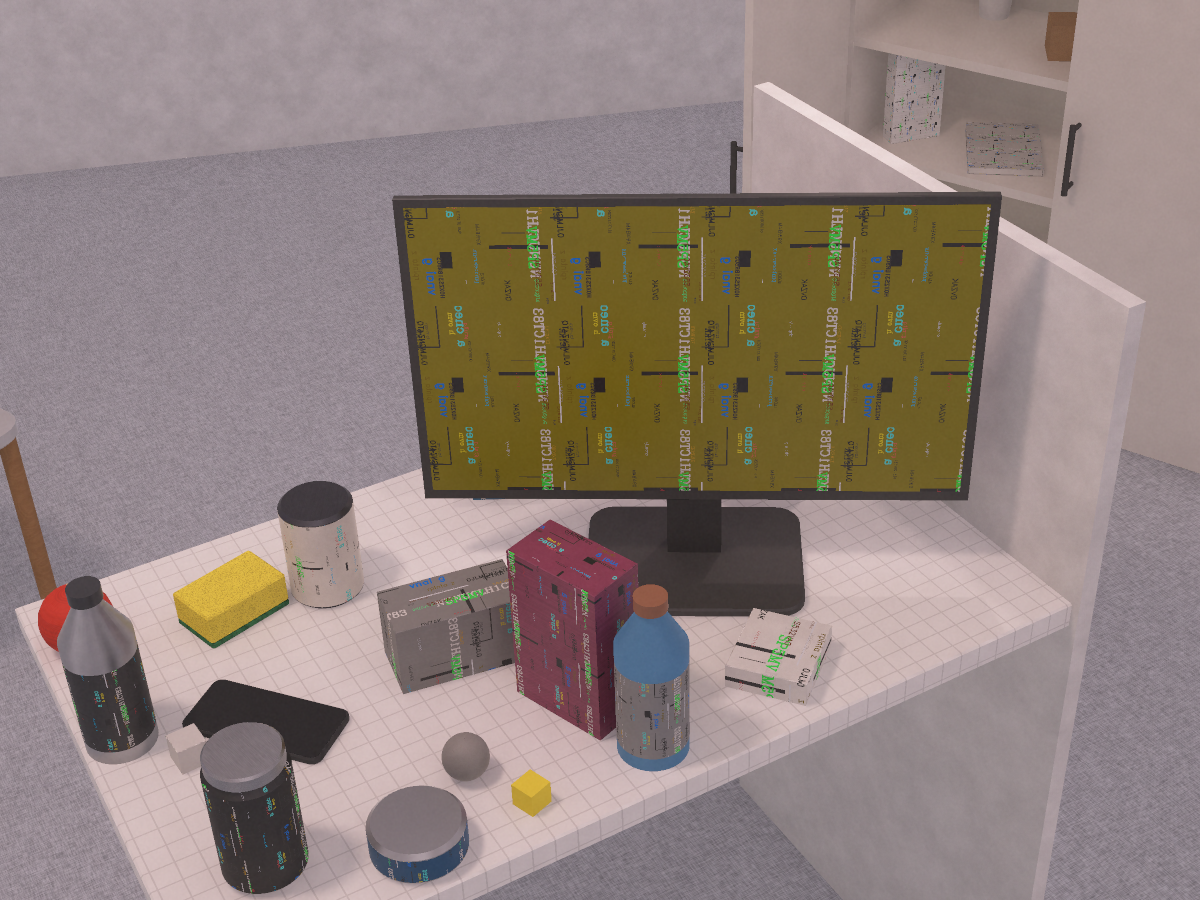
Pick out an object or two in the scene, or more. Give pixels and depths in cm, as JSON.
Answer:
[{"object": "bottle", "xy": [652, 684], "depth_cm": 148.3}, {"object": "monitor", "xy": [698, 364], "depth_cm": 163.8}]

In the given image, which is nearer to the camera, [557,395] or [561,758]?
[561,758]

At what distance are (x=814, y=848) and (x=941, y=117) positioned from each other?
1.560 metres

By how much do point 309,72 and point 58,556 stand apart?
1690 mm

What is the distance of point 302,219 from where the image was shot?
4.064 m

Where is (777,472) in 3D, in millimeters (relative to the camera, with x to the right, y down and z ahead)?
(174, 22, 1705)

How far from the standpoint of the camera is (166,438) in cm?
333.4

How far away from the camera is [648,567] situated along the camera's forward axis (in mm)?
1762

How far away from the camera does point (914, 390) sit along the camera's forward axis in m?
1.643

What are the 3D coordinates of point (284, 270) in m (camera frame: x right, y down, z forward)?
(-0.701, -0.399, 3.865)

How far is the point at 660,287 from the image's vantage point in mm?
1592

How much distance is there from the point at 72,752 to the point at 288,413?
0.937m

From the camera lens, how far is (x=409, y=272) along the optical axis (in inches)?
62.84

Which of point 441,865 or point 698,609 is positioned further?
point 698,609

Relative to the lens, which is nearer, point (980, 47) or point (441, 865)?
point (441, 865)

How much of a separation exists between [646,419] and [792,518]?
0.236 m

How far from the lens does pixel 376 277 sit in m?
3.826

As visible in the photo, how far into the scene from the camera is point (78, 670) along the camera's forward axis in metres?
1.507
